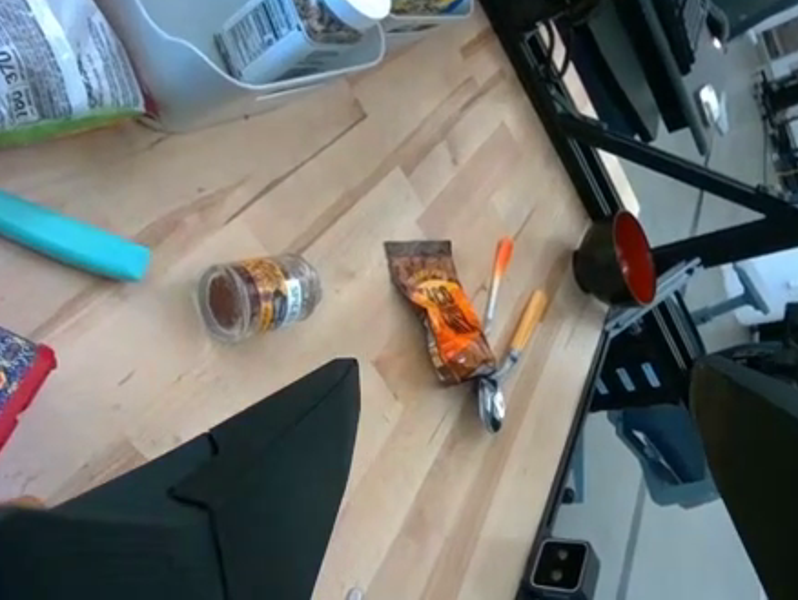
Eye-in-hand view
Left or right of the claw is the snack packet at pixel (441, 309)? left
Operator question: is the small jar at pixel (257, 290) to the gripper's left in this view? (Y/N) Y
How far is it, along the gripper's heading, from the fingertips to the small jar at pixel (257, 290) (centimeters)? 18.4
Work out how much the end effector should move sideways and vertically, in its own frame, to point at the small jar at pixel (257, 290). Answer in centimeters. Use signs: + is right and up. -12.2, -5.4
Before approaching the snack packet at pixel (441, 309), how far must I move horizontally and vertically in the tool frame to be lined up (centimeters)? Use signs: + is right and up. -3.7, -12.4
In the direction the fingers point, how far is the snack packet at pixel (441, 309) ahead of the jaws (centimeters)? 32.5
